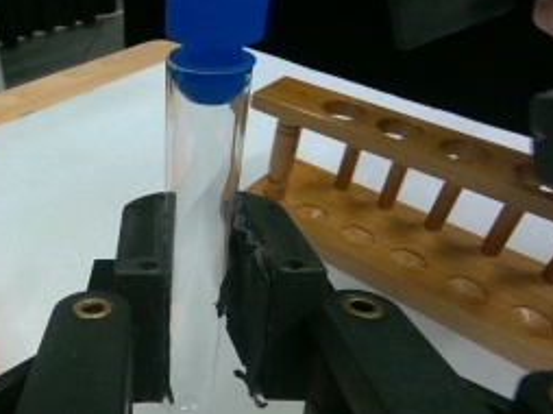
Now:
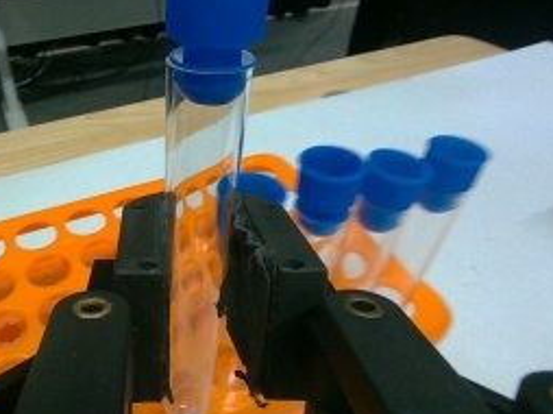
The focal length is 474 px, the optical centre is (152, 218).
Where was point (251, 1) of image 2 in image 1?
on the gripper
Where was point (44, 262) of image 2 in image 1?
out of view
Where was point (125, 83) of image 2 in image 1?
out of view
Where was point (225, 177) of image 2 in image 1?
moved
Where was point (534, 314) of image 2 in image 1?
hidden
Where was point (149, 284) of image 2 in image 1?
on the gripper
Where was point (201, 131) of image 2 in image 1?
moved
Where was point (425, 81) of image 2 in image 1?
[106, 92]
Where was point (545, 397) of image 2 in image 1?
on the gripper
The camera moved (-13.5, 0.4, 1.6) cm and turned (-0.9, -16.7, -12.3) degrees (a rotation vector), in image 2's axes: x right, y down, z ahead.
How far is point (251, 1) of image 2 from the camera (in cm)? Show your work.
Same point in image 1: it moves with the camera, so can't triangulate
Depth by eye: about 6.0 cm
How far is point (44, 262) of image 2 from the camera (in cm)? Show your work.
Same point in image 1: out of view, so can't triangulate
Depth by eye: about 19.7 cm
